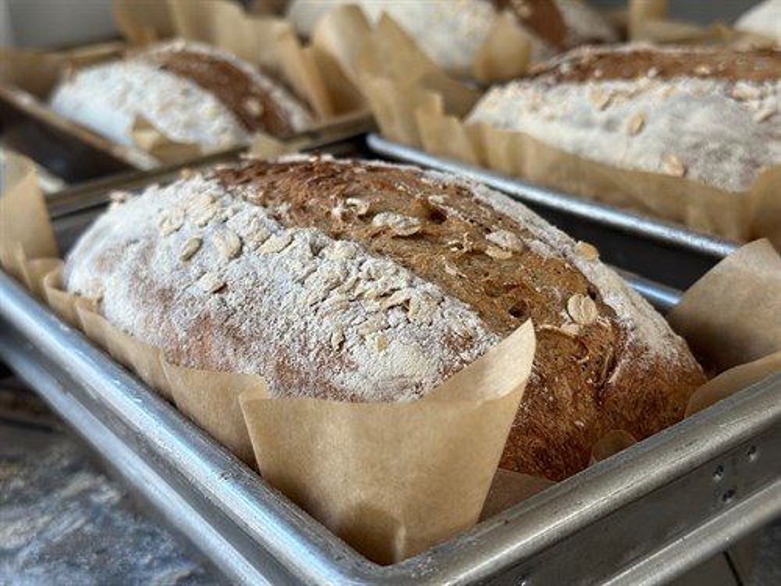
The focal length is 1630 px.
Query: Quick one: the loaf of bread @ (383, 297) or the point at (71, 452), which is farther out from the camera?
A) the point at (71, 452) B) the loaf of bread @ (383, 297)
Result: A
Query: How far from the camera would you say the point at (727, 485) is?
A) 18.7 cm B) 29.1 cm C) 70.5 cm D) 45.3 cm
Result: D
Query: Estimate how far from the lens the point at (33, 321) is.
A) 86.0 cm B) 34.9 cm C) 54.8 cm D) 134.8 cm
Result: C
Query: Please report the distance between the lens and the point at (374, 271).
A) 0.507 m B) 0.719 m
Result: A
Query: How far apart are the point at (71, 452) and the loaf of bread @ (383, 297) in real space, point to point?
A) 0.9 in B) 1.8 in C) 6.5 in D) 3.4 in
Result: C
